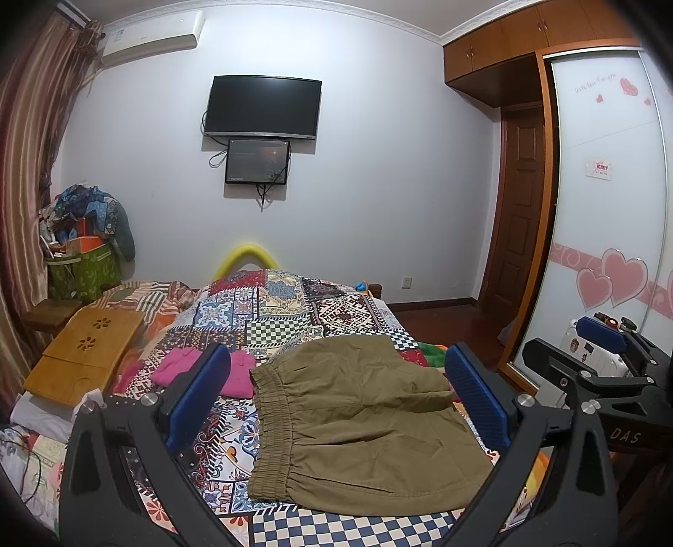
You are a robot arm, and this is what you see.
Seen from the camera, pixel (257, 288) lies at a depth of nine hundred one millimetres.
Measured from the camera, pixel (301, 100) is one thousand three hundred ninety-two millimetres away.
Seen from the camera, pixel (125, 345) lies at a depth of five hundred seventy-four millimetres.
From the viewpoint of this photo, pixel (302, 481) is two hundred thirty-eight millimetres away.
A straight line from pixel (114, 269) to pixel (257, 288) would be one thousand two hundred ninety-one millimetres long.
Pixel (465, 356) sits ninety-six millimetres from the camera.
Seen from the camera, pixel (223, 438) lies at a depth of three hundred forty millimetres.
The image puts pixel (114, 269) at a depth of one thousand two hundred seventy-seven millimetres.
